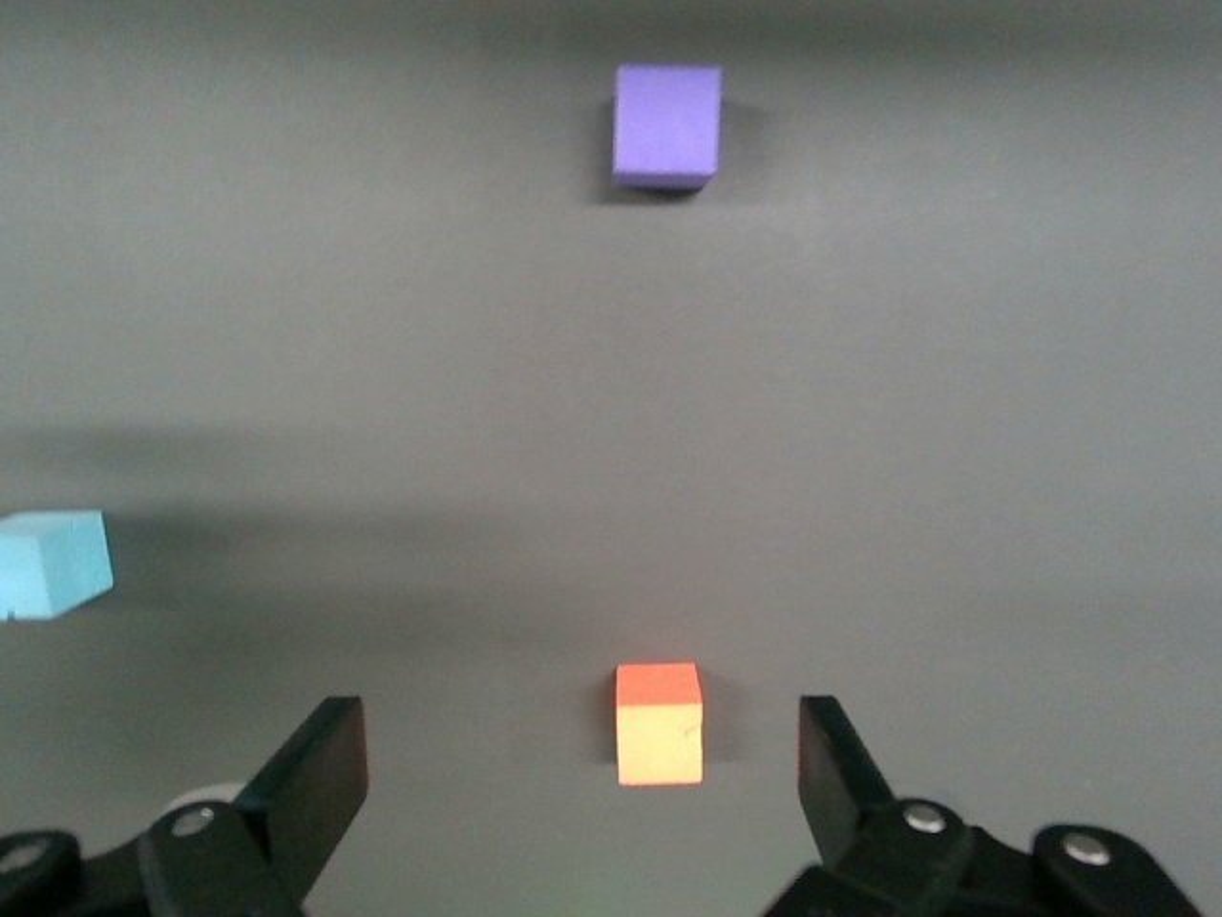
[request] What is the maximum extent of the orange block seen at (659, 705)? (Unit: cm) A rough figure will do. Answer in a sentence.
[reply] The overall length of the orange block seen at (659, 705) works out to 9 centimetres.
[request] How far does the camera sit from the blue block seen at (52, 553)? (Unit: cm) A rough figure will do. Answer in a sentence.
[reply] Seen from the camera, the blue block seen at (52, 553) lies at a depth of 51 centimetres.
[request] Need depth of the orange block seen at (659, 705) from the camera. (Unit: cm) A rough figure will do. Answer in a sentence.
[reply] From the viewpoint of this photo, the orange block seen at (659, 705) is 52 centimetres away.
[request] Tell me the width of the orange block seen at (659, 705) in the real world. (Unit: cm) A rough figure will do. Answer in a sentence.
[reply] The true width of the orange block seen at (659, 705) is 6 centimetres.
